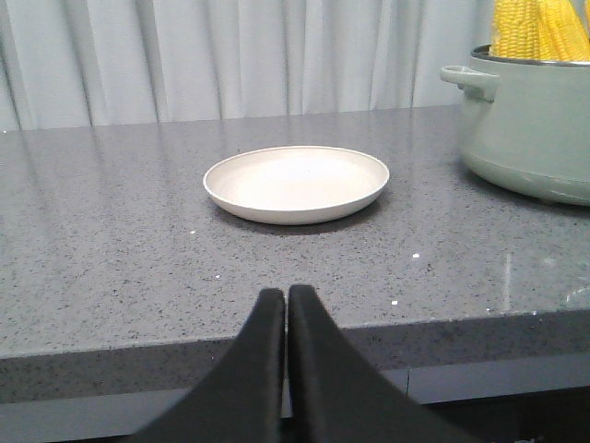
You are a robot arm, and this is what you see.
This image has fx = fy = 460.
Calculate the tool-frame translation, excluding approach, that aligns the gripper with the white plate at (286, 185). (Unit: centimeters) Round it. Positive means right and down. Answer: +1, +10
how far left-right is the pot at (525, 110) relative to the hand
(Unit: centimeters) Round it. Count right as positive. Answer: +22
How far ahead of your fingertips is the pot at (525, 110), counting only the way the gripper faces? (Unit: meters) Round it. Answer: 0.31
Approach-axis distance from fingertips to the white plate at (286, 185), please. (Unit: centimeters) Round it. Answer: 39
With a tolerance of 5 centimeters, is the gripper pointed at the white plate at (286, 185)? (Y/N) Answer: N
